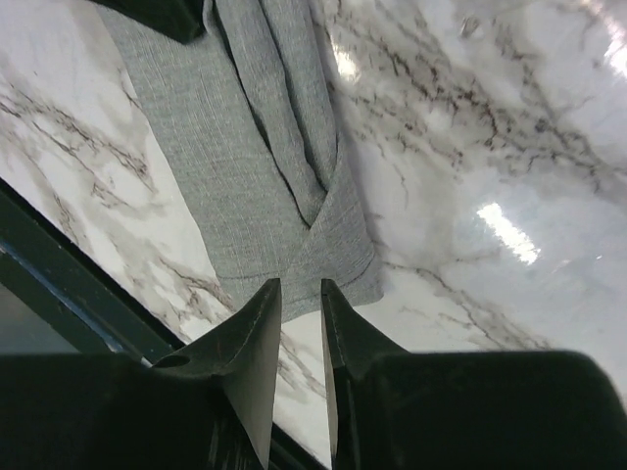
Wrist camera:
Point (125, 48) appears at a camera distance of 16.1 centimeters.
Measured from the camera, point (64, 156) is 24.0 centimeters away.
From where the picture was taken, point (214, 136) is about 16.5 centimeters away.
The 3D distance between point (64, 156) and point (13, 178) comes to 7.1 centimeters.
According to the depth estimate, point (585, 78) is 12.0 centimeters from the camera.
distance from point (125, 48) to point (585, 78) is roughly 17.3 centimeters
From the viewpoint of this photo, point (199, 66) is 15.4 centimeters away.
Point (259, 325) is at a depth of 10.4 centimeters.
